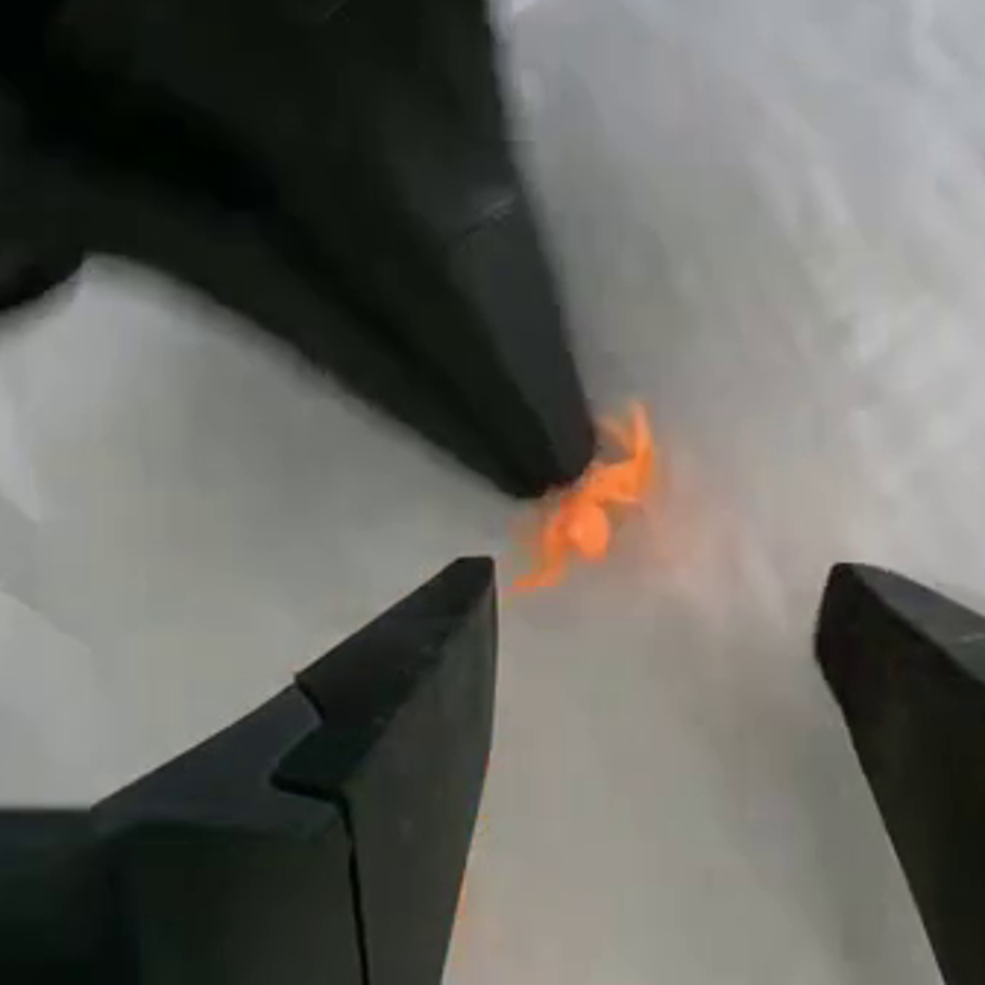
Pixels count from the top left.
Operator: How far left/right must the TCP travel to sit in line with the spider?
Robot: Left 0.5 inches
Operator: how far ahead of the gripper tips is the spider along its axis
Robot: 1.1 inches
